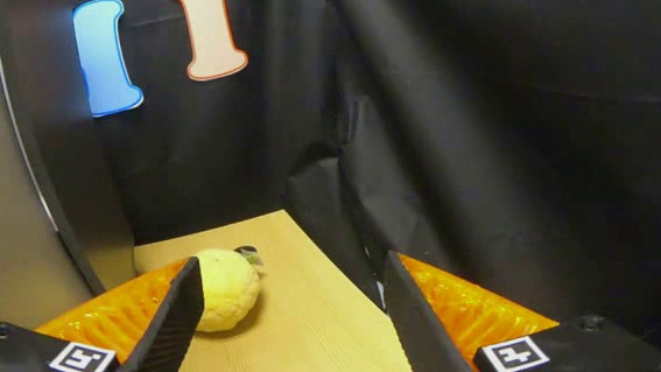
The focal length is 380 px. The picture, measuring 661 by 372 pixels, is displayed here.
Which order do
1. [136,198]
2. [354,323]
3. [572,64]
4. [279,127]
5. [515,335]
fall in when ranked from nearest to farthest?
[515,335]
[572,64]
[354,323]
[136,198]
[279,127]

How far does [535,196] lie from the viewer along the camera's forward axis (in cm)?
61.9

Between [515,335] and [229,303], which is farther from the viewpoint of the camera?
[229,303]

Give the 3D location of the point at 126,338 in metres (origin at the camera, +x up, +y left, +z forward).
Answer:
(-0.052, 0.054, 0.086)

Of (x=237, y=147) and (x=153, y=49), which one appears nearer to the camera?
(x=153, y=49)

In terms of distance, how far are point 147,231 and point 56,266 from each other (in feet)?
2.099

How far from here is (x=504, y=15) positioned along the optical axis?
50.3 centimetres

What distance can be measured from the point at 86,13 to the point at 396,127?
0.769m

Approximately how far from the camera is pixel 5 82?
8.50 inches

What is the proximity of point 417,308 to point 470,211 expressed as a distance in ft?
2.212

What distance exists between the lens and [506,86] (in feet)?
1.890

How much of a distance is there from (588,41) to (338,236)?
2.731 ft

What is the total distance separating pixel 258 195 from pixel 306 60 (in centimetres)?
45.0

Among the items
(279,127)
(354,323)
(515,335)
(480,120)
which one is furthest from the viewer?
(279,127)

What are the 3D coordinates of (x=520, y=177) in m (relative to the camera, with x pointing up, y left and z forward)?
(0.001, -0.353, 0.634)

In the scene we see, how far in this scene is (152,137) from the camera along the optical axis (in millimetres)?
814

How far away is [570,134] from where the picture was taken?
0.511m

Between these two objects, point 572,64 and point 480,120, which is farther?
point 480,120

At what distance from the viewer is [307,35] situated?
902 millimetres

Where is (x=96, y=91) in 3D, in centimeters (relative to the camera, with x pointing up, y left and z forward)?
(20.9, 50.5, 66.4)

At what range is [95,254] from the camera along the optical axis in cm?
35.7

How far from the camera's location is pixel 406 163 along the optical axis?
2.918 ft

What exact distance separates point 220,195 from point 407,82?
58.6cm
